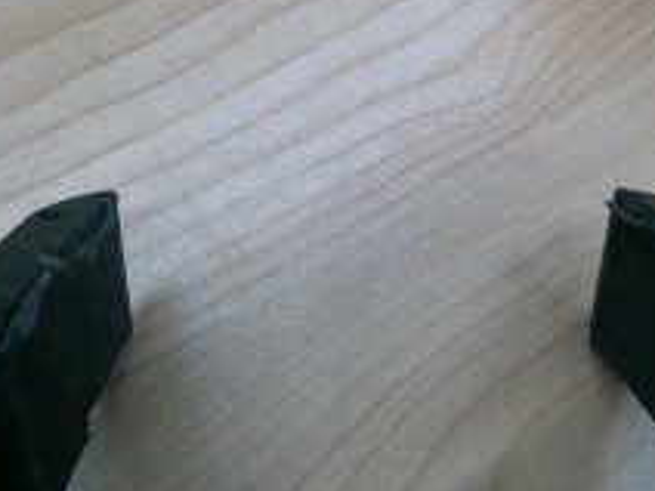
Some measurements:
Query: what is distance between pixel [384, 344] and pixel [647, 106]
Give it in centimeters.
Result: 6.7
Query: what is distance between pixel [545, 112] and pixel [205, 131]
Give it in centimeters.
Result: 6.1
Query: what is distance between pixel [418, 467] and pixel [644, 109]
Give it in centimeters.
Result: 7.6
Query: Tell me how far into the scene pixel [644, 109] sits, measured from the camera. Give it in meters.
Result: 0.121
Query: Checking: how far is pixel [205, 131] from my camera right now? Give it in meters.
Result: 0.118
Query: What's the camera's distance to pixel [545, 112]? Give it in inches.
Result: 4.8
